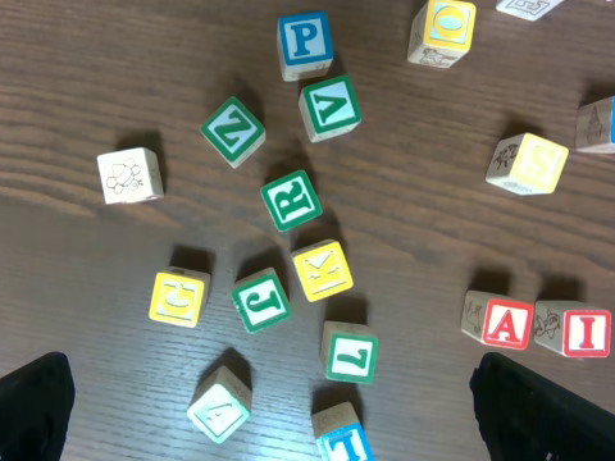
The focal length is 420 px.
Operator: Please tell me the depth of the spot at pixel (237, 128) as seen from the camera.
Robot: Seen from the camera, the spot at pixel (237, 128) lies at a depth of 24.9 cm.
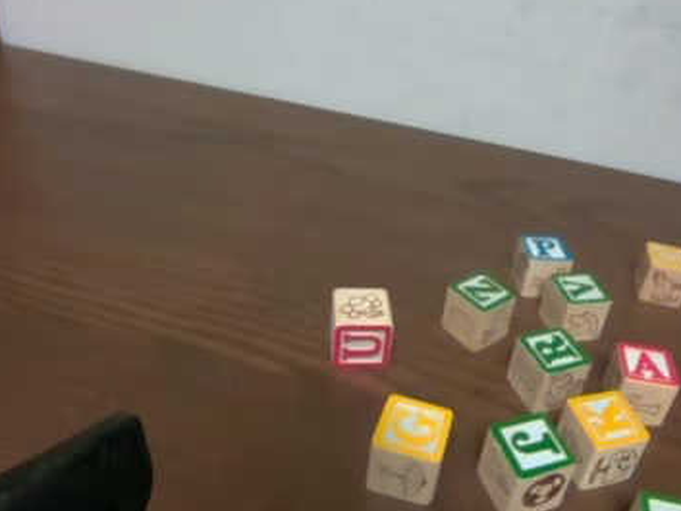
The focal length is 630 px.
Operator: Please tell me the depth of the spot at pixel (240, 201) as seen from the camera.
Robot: Seen from the camera, the spot at pixel (240, 201) lies at a depth of 47.6 cm.
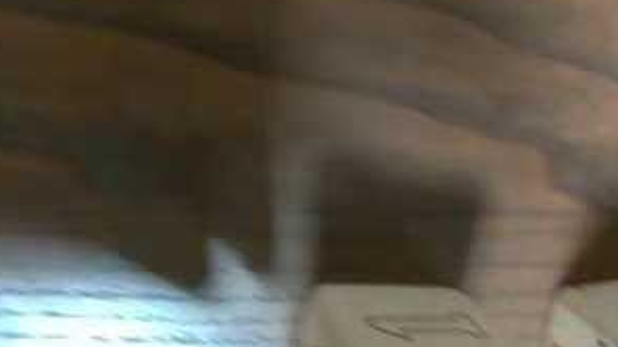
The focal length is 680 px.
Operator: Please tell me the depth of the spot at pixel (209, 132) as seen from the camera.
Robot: Seen from the camera, the spot at pixel (209, 132) lies at a depth of 9.9 cm.
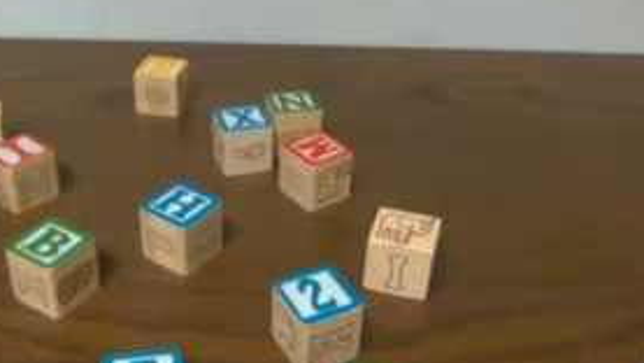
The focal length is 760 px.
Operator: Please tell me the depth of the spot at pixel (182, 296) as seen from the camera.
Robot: Seen from the camera, the spot at pixel (182, 296) lies at a depth of 35.6 cm.
